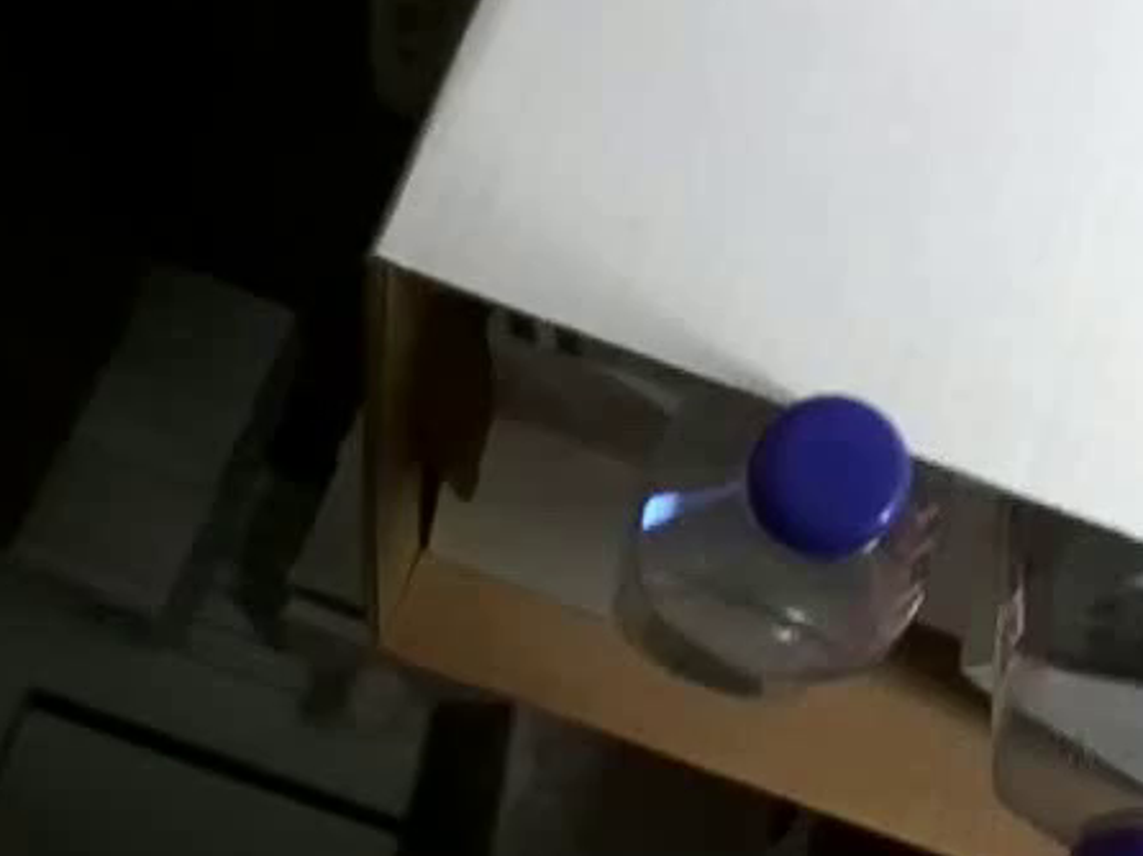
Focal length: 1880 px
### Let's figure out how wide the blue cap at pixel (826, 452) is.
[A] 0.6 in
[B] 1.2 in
[B] 1.2 in

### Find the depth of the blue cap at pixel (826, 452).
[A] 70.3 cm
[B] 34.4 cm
[B] 34.4 cm

